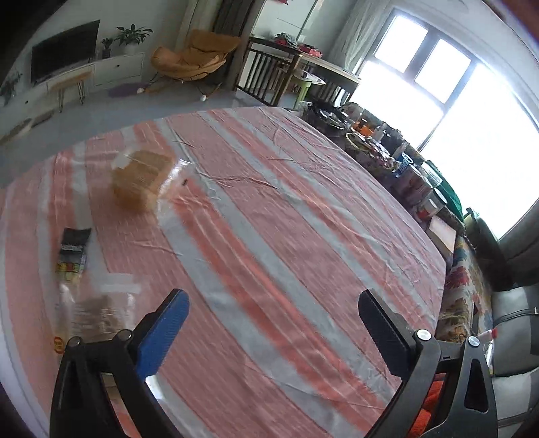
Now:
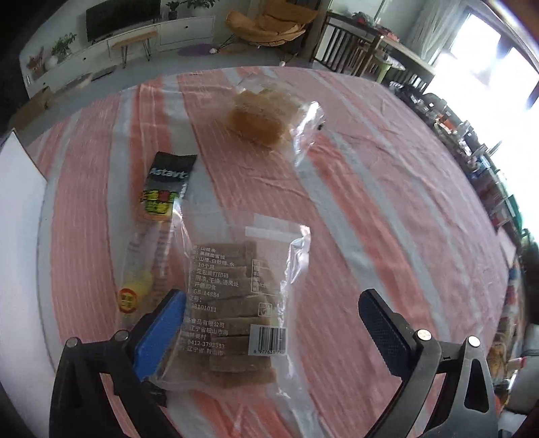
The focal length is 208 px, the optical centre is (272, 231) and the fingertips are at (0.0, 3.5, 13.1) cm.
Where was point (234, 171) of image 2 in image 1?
[116, 239]
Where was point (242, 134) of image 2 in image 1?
[120, 204]
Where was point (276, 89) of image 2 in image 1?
[143, 157]
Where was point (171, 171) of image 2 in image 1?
[73, 246]
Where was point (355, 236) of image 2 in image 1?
[217, 278]
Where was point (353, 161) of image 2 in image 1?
[222, 204]
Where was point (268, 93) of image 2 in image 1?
[134, 165]
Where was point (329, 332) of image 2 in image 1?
[199, 362]
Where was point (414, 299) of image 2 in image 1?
[290, 324]
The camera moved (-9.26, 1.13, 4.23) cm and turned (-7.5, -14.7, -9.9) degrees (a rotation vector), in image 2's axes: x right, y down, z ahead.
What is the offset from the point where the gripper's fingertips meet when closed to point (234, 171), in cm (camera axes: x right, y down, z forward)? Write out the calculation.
Same point in image 1: (116, 239)
Lens distortion: too large to triangulate
Depth ≈ 19.9 cm
Right of the camera ≈ -3.7 cm
Down from the camera ≈ -5.9 cm
Offset = (right, down, depth) − fingertips = (-3.7, -5.9, 19.9) − (0.0, 3.5, 13.1) = (-3.7, -9.4, 6.8) cm
Between the fingers? no
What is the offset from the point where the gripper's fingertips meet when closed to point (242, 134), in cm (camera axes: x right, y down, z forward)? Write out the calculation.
Same point in image 1: (120, 204)
Lens distortion: too large to triangulate
Depth ≈ 21.4 cm
Right of the camera ≈ -3.3 cm
Down from the camera ≈ -10.9 cm
Offset = (right, down, depth) − fingertips = (-3.3, -10.9, 21.4) − (0.0, 3.5, 13.1) = (-3.3, -14.4, 8.3) cm
Between the fingers? no
